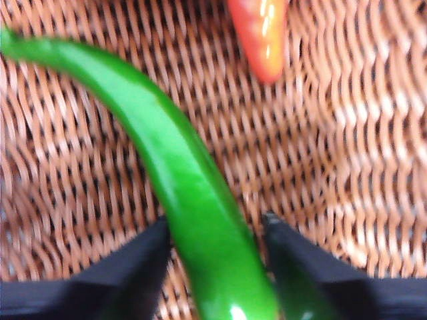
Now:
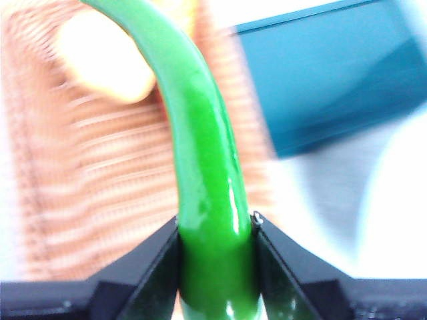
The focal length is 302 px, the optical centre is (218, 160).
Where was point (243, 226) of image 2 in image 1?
moved
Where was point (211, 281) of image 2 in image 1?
moved
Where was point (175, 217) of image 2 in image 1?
moved
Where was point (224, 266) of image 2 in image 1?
moved
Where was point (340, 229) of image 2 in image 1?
out of view
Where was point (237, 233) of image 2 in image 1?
moved
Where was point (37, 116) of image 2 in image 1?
out of view
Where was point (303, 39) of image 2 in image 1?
out of view
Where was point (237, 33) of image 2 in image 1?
out of view
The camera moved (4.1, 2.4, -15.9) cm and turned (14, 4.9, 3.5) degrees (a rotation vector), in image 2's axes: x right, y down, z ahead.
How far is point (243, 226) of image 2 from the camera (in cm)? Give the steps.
In image 1: it moved, so can't triangulate
Depth by eye ≈ 10.5 cm
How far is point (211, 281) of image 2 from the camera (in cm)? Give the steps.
In image 1: it moved, so can't triangulate
Depth by eye ≈ 10.1 cm
